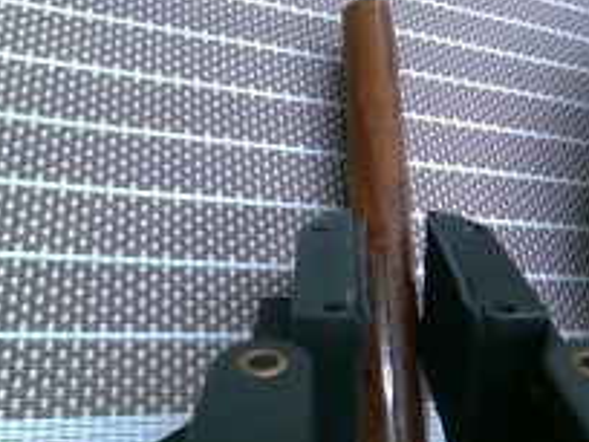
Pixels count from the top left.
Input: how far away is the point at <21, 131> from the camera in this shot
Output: approximately 11.1 cm
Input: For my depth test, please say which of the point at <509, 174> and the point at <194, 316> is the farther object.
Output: the point at <509, 174>
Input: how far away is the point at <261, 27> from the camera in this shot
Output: approximately 14.1 cm
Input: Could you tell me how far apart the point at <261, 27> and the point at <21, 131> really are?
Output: approximately 5.7 cm
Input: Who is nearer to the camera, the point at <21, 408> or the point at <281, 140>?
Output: the point at <21, 408>
